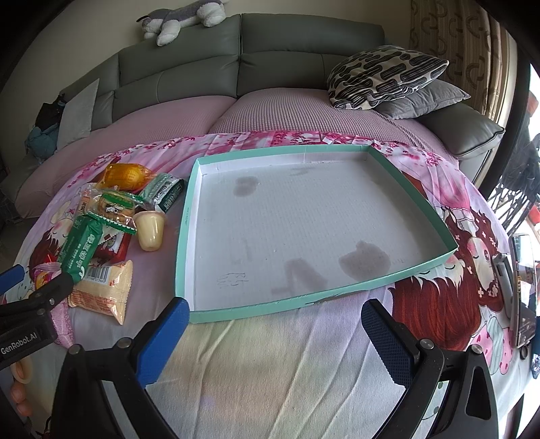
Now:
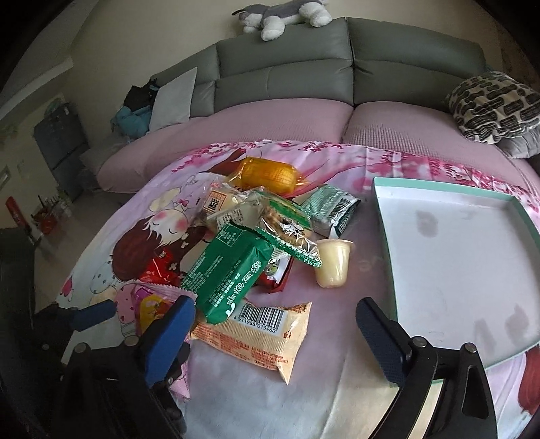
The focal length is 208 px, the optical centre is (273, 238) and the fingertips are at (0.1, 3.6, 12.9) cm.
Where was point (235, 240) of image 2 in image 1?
[80, 224]
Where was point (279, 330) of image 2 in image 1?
[106, 280]
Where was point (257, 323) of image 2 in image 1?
[95, 278]
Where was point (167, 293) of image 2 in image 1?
[49, 268]
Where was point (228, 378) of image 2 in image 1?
[93, 329]
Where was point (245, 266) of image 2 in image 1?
[83, 238]
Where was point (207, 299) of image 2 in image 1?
[65, 264]
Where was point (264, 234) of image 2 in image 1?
[95, 216]
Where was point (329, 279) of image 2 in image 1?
[145, 242]
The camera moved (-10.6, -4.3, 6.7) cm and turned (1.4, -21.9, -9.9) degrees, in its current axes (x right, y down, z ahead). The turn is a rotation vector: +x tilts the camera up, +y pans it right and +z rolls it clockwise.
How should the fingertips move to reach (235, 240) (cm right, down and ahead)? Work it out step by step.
Match in image 1: (80, 224)
Lens distortion: too large to triangulate
Depth by eye: about 15.5 cm
Right of the camera = (x - centre x) * depth / focal length = (235 - 273) * 15.5 / 208 = -2.8 cm
Down from the camera = (y - centre y) * depth / focal length = (240 - 238) * 15.5 / 208 = 0.1 cm
Offset = (right, down, depth) - fingertips = (-2.8, 0.1, 15.5) - (0.1, 3.6, 12.9) = (-2.9, -3.5, 2.6) cm
Would the fingertips close on that exact spot? no
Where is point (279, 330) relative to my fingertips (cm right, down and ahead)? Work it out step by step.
Match in image 1: (106, 280)
Lens distortion: too large to triangulate
Depth by eye: about 13.9 cm
Right of the camera: about 0.4 cm
Down from the camera: about 6.6 cm
Offset = (right, down, depth) - fingertips = (0.4, 6.6, 13.9) - (0.1, 3.6, 12.9) = (0.3, 3.0, 1.0) cm
Would the fingertips close on that exact spot? no
